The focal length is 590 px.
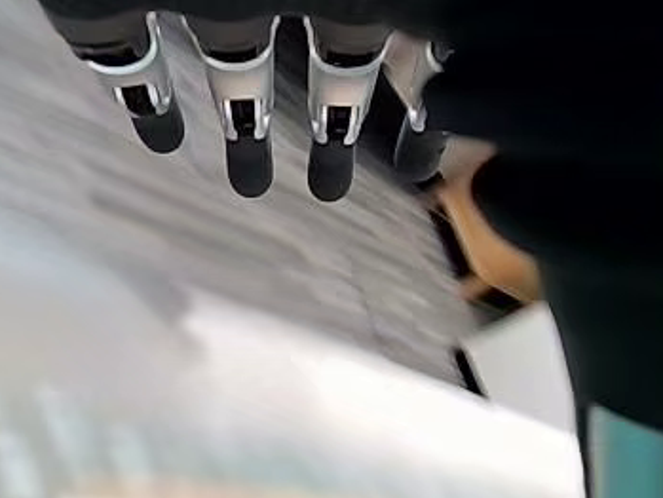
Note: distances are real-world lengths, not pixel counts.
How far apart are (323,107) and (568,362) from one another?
0.119m

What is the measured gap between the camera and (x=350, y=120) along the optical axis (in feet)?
0.569

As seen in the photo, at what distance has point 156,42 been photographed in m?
0.143

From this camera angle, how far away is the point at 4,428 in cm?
14.5

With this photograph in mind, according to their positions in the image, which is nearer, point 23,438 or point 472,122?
point 472,122

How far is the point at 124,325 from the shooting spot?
0.195 m

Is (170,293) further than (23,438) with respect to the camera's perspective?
Yes

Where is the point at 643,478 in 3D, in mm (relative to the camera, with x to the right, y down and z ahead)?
(33, 24, 64)

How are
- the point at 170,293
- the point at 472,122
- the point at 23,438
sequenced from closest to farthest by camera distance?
the point at 472,122, the point at 23,438, the point at 170,293

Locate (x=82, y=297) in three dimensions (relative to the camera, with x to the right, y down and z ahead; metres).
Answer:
(-0.081, 0.016, 0.190)

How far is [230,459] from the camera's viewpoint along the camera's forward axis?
0.641ft

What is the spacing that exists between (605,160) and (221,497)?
0.531 ft

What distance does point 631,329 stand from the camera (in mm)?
58

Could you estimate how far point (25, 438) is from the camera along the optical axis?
146mm

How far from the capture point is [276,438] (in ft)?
0.719

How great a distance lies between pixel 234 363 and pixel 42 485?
8.6 centimetres

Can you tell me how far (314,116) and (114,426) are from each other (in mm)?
109

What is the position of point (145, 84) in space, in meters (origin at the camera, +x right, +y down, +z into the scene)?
(-0.048, -0.042, 0.153)

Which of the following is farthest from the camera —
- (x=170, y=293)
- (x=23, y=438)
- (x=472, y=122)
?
(x=170, y=293)

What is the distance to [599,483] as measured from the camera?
71mm

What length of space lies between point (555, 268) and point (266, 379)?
0.181m

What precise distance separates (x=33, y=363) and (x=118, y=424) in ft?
0.099
